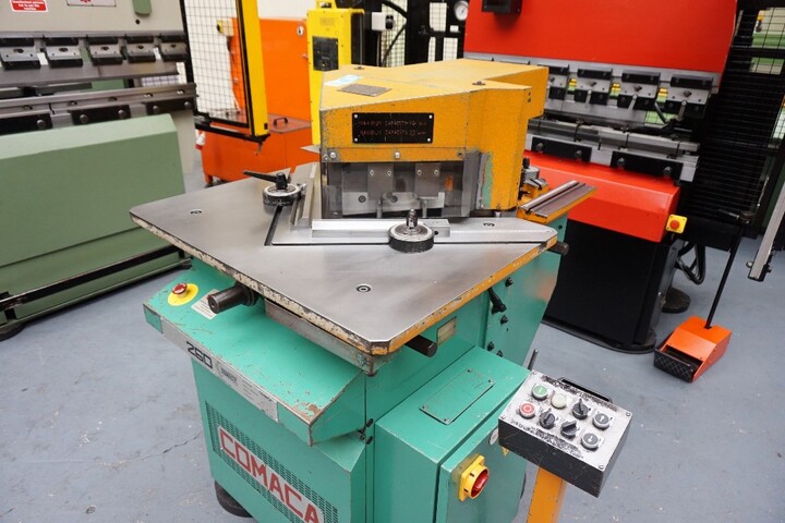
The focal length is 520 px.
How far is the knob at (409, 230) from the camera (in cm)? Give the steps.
Opposite edges: (388, 233), (435, 233)
Physical span ≈ 10.1 cm
Span in pixels = 435 - 388 = 47 px
Depth = focal length · physical span / span in pixels = 520 · 10.1 / 47 = 111.7 cm
